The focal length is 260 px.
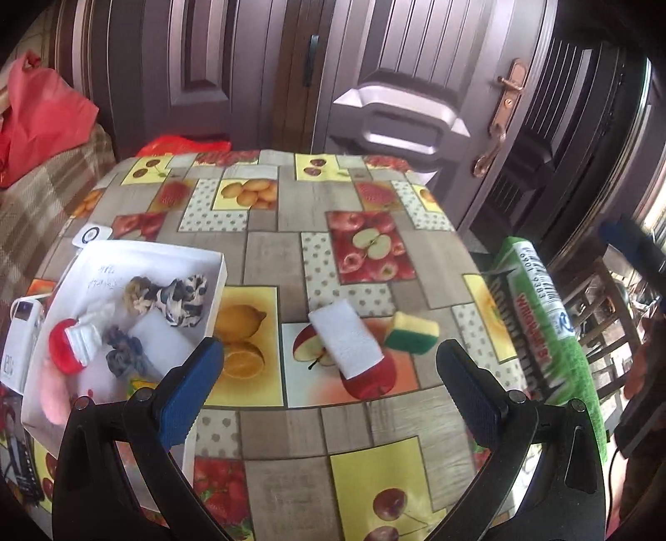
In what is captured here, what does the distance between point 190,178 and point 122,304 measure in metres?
0.31

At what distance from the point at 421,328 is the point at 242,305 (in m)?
0.22

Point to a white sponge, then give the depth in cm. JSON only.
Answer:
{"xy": [346, 338], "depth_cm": 27.6}

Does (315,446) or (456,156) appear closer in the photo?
(315,446)

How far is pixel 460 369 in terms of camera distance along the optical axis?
3.31 inches

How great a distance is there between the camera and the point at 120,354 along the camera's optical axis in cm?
19.8

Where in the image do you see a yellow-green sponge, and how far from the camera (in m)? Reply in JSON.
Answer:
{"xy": [412, 333], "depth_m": 0.273}

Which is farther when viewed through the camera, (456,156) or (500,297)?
(456,156)

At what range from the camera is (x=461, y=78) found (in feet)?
1.91

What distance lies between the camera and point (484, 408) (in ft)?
0.21

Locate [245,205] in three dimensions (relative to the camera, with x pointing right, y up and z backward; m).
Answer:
(-0.149, 0.117, -0.427)

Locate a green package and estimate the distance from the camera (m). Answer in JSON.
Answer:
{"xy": [545, 325], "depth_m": 0.403}

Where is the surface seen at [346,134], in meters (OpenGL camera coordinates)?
(0.058, 0.455, -0.763)

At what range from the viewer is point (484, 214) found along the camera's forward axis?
1.67 metres

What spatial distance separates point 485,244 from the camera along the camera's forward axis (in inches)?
68.22

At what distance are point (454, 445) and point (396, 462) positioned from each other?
0.08 meters

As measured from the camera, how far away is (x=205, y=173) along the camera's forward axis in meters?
0.47

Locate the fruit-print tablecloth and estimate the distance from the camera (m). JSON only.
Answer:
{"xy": [275, 246], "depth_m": 0.379}

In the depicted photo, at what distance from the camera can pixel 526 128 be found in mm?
1111

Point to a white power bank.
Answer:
[21,333]

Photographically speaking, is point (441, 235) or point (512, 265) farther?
point (512, 265)

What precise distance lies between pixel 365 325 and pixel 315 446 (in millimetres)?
148

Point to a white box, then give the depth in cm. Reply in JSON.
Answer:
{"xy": [221, 271], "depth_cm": 28.3}
